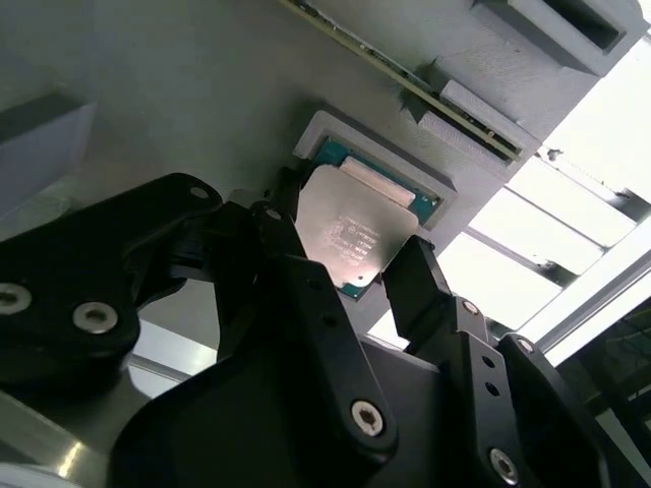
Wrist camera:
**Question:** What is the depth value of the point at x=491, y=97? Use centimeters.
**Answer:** About 13.4 centimeters from the camera.

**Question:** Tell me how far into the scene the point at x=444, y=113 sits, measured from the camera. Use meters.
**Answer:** About 0.117 meters.

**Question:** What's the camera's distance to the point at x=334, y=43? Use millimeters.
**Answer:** The point at x=334, y=43 sits about 128 millimeters away.

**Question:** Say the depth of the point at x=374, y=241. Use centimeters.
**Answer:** 14.5 centimeters, roughly.

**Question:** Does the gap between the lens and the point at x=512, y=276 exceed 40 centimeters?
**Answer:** no

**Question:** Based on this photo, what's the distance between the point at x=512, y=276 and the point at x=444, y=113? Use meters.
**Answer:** It's about 0.097 meters.

